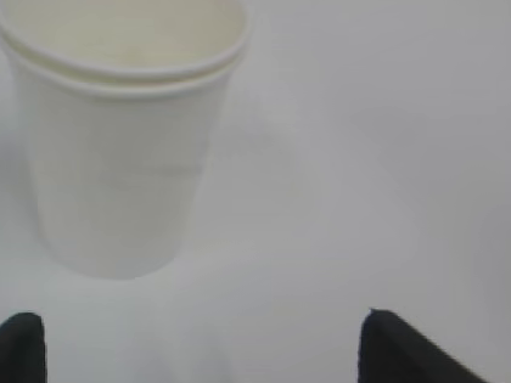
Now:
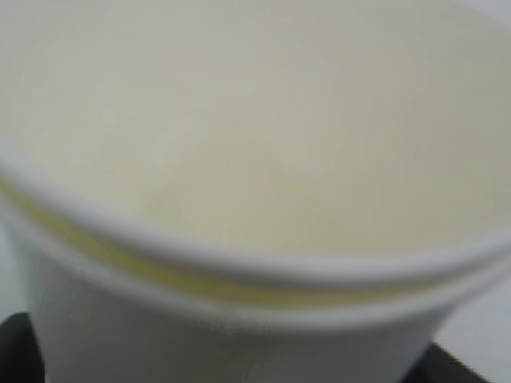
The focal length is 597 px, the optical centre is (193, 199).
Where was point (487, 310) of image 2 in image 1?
[297, 182]
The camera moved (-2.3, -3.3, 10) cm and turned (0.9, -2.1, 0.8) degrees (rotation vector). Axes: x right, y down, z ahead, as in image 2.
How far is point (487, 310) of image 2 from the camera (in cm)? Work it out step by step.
Match in image 1: (297, 182)
Lens distortion: small
Corrected for the turn = (297, 182) rotated by (-0.9, 2.1, -0.8) degrees = (319, 190)
Parallax in x = 319 - 487 = -168 px
Pixels from centre = 319 - 193 = 126 px
Depth = (focal length * move right - pixels from centre * move ahead) / parallax = (597 * (-2.3) - 126 * 10) / (-168) = (-1373.1 - 1260) / (-168) = -2633.1 / (-168) = 15.7 cm
